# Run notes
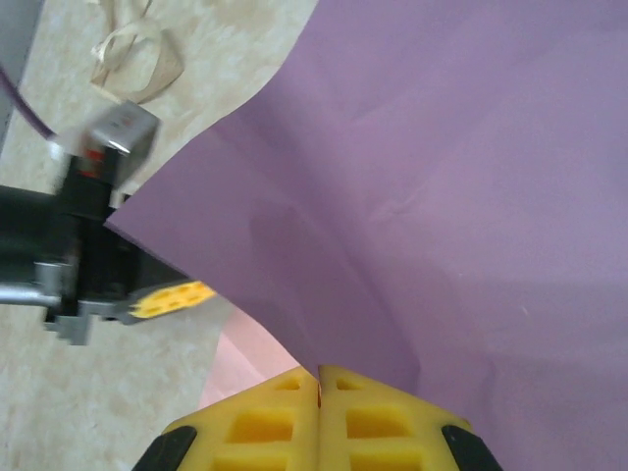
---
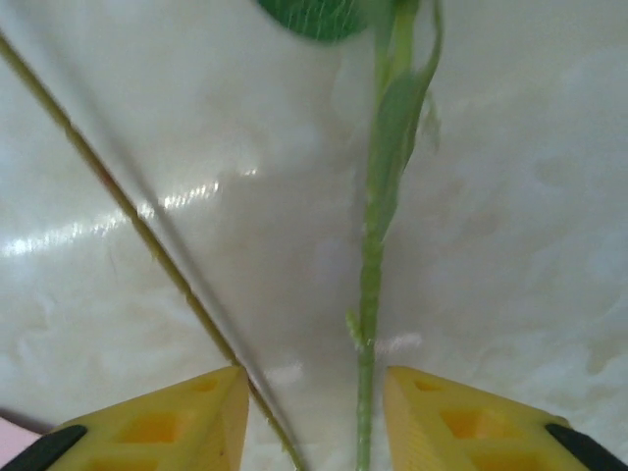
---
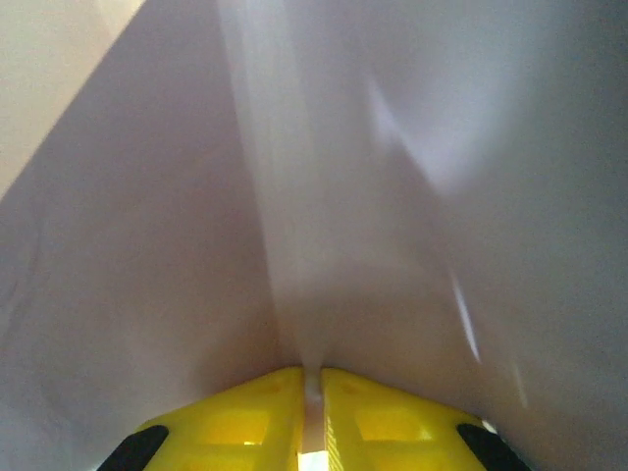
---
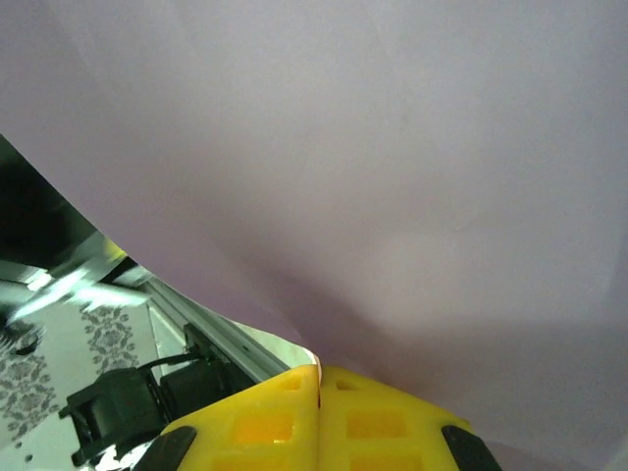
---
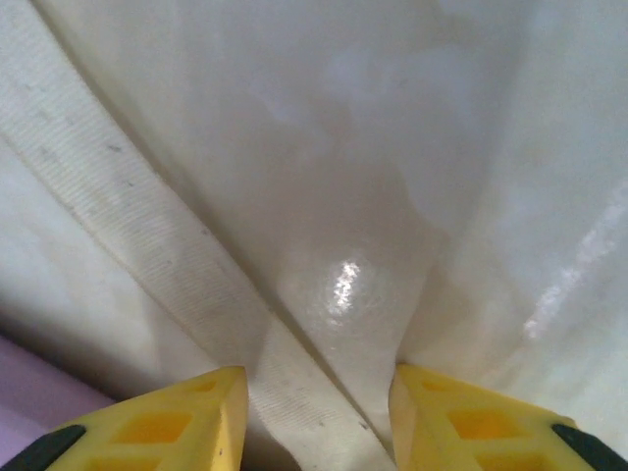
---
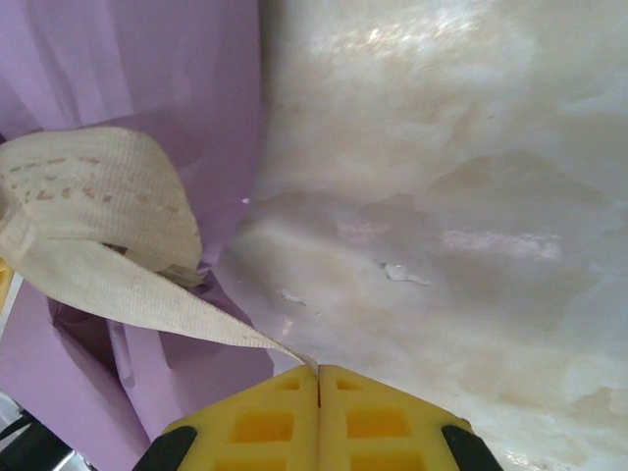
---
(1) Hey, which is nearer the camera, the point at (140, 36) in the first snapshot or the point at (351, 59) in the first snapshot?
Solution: the point at (351, 59) in the first snapshot
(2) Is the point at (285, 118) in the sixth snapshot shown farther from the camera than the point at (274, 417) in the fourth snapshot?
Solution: yes
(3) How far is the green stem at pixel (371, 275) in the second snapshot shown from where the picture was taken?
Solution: 11.2 cm
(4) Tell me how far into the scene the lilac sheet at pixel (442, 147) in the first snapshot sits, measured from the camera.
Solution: 24.1 cm
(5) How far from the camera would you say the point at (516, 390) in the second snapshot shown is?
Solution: 12.8 cm
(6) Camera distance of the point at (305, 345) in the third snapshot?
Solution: 9.2 cm
